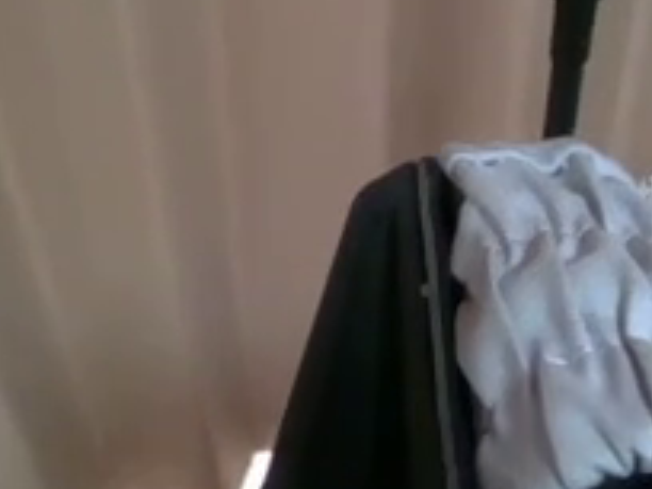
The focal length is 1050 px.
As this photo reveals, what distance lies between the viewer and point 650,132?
121.8cm

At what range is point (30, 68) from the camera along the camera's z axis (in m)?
0.765

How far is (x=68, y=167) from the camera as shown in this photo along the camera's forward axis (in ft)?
2.692

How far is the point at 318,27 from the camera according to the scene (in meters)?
0.866

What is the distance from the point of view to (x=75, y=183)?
0.831m

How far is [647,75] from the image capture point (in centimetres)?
115.1

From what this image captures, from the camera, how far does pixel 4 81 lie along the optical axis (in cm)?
76.6

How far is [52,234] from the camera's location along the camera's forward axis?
85.6 cm

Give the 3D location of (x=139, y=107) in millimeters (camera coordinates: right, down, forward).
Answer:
(-142, -105, 796)

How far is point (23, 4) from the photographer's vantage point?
734 mm

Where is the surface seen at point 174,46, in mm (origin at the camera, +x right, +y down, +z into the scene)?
(-117, -153, 802)

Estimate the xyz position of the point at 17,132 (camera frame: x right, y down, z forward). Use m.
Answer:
(-0.232, -0.085, 0.793)
